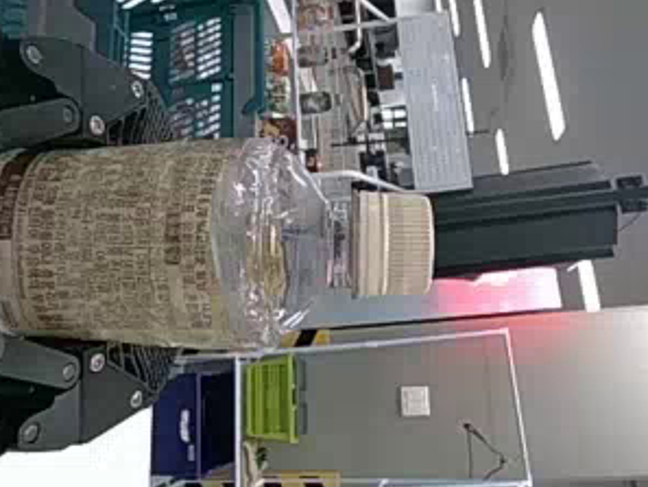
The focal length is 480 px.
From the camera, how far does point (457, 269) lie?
5.197 ft

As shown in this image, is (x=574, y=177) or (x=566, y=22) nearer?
(x=574, y=177)

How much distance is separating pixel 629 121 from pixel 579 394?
198.4 cm

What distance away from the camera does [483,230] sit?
151.8 cm

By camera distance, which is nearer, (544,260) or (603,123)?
(544,260)

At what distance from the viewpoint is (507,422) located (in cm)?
200.5

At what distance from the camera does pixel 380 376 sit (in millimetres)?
2158

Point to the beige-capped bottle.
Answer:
(110, 243)

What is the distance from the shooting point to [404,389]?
2.122 m

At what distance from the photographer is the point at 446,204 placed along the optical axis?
1549 mm

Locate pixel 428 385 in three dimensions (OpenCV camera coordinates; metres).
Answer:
(0.473, 0.637, 2.105)

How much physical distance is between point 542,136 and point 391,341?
3.670 m

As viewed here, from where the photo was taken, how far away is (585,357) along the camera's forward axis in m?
2.011

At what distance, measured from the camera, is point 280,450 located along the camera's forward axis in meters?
2.194

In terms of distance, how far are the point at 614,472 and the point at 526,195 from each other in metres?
1.297

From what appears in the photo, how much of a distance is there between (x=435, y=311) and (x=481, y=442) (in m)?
0.594

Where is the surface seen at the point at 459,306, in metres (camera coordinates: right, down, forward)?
(0.632, 0.295, 2.174)

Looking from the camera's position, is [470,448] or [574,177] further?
[470,448]
